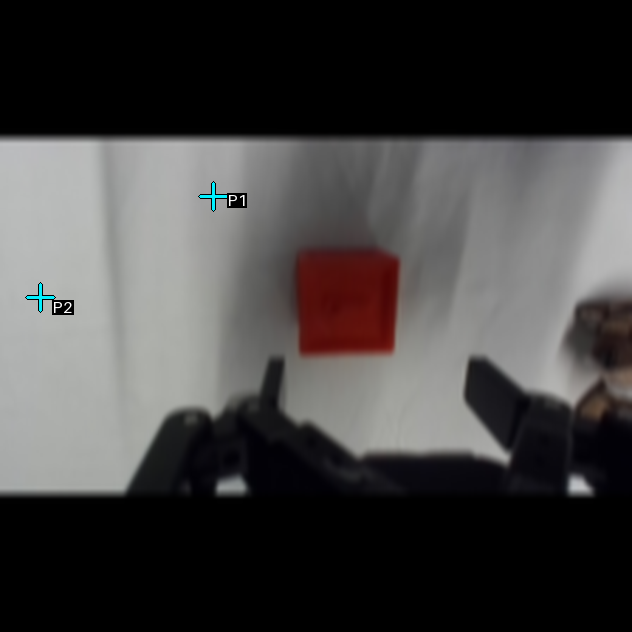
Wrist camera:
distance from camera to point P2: 23.2 centimeters
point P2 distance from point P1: 13.8 centimeters
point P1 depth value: 21.6 centimeters
